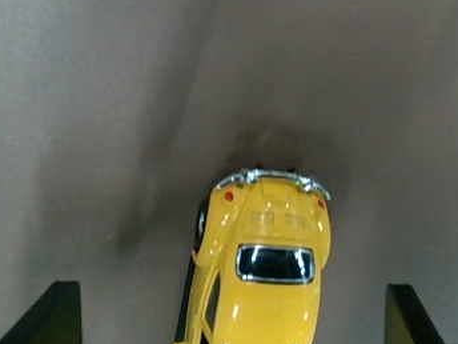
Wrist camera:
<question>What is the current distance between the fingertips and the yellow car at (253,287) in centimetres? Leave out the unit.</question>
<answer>1.3</answer>
